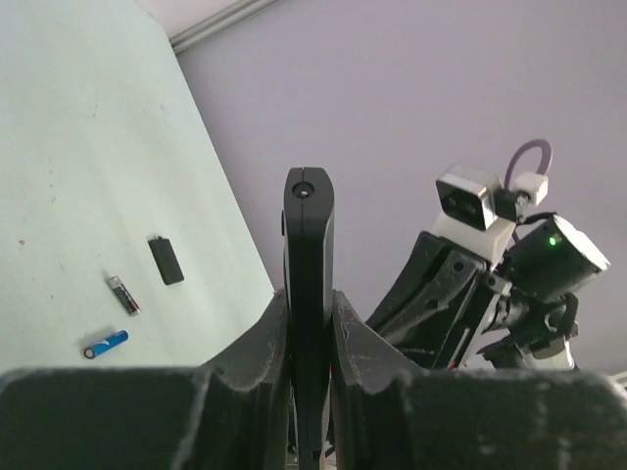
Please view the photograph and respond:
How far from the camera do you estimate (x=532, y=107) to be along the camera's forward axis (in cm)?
74.8

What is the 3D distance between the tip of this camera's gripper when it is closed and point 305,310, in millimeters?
46

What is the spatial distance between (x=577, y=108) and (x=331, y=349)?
2.799 ft

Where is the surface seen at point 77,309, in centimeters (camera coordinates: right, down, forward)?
(-19.9, 6.0, 31.5)

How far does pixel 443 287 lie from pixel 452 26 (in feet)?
2.263

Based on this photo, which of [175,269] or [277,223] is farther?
[277,223]

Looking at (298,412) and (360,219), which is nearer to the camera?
(298,412)

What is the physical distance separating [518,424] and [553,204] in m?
0.867

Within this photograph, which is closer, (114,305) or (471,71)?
(114,305)

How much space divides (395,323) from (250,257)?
510 millimetres

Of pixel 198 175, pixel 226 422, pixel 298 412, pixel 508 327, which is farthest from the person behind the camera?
pixel 198 175

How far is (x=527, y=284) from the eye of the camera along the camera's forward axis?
315 mm

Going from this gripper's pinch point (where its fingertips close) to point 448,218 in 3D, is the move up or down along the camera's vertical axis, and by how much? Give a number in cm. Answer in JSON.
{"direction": "up", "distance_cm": 3.3}

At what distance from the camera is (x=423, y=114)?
78.5 centimetres

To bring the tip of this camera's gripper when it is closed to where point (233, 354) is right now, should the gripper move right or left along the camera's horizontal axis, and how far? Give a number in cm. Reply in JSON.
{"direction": "left", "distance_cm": 1.7}

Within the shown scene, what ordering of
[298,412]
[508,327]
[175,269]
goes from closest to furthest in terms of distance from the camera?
[298,412] < [508,327] < [175,269]

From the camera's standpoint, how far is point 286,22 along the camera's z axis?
0.812 metres

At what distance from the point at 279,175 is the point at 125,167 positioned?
0.415m

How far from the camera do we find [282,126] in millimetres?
837

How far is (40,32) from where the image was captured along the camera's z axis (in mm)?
408

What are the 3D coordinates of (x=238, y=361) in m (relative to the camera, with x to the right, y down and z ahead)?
(-0.017, 0.026, 0.081)

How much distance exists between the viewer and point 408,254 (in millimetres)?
819

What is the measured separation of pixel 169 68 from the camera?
73.8 cm

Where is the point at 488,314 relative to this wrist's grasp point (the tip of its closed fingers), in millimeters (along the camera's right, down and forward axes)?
(133, 41, 141)

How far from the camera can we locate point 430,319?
284 millimetres

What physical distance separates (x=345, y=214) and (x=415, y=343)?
1.837 ft

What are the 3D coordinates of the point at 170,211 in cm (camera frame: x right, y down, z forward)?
(-20.1, -3.6, 52.7)
